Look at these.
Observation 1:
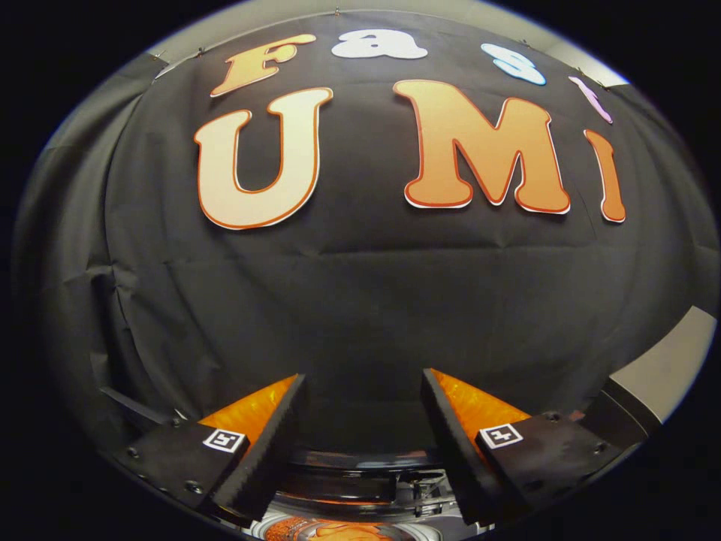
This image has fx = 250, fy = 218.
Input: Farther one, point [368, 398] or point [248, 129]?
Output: Point [368, 398].
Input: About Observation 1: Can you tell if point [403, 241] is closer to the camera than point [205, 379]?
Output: Yep.
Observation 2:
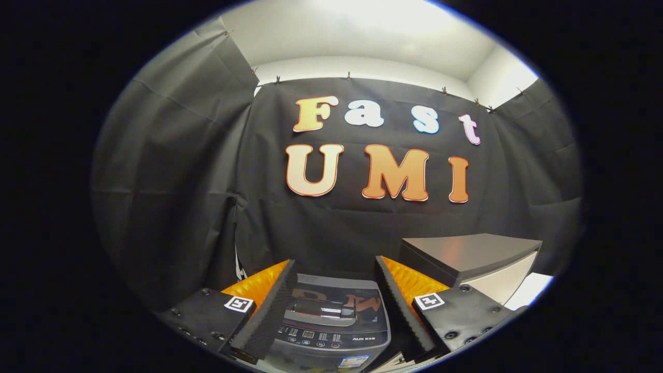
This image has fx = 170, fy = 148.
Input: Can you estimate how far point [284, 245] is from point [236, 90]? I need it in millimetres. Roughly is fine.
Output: Approx. 1157 mm.
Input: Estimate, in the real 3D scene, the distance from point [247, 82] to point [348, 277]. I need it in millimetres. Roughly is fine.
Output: Approx. 1596 mm.
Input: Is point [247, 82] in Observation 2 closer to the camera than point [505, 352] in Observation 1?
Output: Nope.
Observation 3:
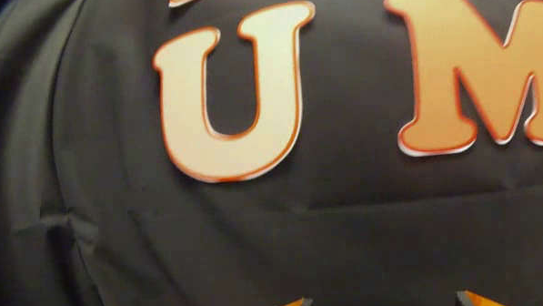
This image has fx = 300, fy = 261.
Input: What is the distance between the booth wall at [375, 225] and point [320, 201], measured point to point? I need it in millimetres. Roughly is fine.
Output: Approx. 97 mm.
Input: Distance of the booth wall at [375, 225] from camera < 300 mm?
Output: Nope.
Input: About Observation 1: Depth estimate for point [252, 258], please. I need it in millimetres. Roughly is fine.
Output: Approx. 463 mm.
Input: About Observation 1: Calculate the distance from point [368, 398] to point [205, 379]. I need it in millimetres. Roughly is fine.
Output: Approx. 483 mm.
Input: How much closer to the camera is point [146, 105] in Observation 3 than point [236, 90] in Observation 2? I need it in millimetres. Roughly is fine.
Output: 141 mm.
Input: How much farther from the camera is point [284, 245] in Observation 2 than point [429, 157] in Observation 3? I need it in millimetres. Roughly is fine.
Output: 515 mm.
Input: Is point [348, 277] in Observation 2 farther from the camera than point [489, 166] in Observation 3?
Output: Yep.
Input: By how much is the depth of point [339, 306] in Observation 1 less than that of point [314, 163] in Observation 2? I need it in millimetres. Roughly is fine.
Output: 474 mm.
